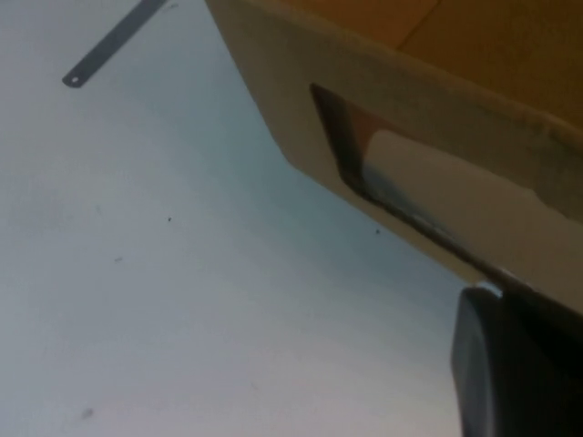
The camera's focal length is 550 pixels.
Say the depth of the point at (x=46, y=340). Use cm. Reply in plain English.
=> Somewhere near 37.5 cm.
Please tell me whether the point at (x=174, y=286) or the point at (x=155, y=128) is farther from the camera. Reply in plain English.
=> The point at (x=155, y=128) is the more distant one.
How far apart, point to point, are the point at (x=193, y=233) and the point at (x=393, y=420)? Use cm. Reply in plain English.
=> ~18.7 cm
Could you tell me how far apart the point at (x=46, y=340) and the point at (x=271, y=276) really are? Use cm. Reply in plain English.
=> It's about 15.8 cm.
Please report the distance between the lens and the point at (x=193, y=233). Use cm. Reply in plain English.
=> Close to 40.1 cm.
distance from camera to the point at (x=271, y=276)? Use cm. Reply in plain English.
=> Depth: 37.4 cm.
Which is the more distant of the point at (x=393, y=420) and the point at (x=138, y=133)? Reply in plain English.
=> The point at (x=138, y=133) is further away.
How far is the point at (x=155, y=128) located from the point at (x=174, y=286)? Use cm. Reply in plain English.
=> approx 15.1 cm
